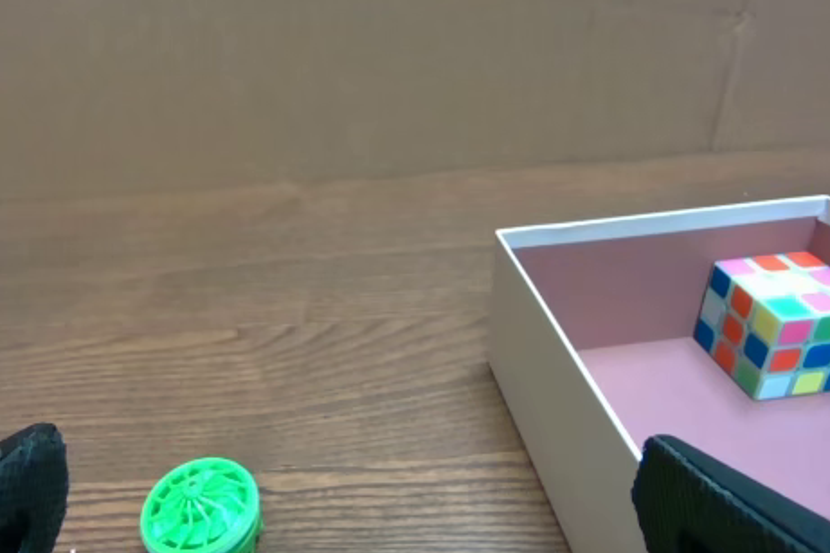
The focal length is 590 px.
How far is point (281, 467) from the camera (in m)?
0.296
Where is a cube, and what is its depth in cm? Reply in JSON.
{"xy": [785, 321], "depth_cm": 28.5}
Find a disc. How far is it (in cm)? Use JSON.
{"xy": [202, 514], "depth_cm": 24.6}
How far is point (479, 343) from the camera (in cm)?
37.1
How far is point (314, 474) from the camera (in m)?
0.291
